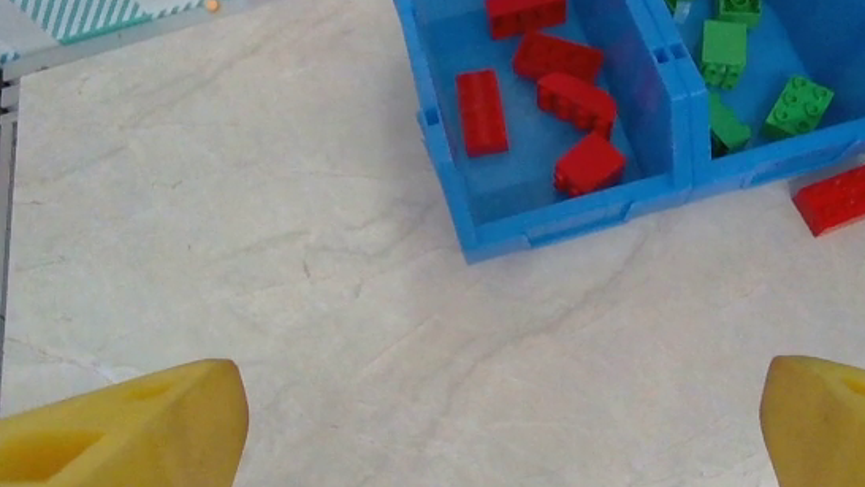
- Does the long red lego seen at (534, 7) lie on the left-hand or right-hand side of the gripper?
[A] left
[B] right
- [B] right
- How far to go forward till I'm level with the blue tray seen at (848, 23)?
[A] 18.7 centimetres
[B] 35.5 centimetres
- [B] 35.5 centimetres
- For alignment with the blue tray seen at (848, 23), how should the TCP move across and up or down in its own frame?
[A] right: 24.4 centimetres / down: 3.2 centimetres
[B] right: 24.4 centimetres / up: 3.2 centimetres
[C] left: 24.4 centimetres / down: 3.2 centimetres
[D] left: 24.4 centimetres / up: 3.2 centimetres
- [A] right: 24.4 centimetres / down: 3.2 centimetres
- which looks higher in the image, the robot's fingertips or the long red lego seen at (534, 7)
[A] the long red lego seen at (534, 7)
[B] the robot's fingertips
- [A] the long red lego seen at (534, 7)
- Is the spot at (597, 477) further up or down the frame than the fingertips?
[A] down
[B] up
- [A] down
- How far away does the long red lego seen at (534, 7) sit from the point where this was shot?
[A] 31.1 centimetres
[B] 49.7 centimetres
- [B] 49.7 centimetres
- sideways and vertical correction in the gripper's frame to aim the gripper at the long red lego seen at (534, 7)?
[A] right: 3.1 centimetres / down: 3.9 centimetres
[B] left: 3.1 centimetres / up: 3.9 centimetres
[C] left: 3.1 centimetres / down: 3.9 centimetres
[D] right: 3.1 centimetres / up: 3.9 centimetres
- [A] right: 3.1 centimetres / down: 3.9 centimetres
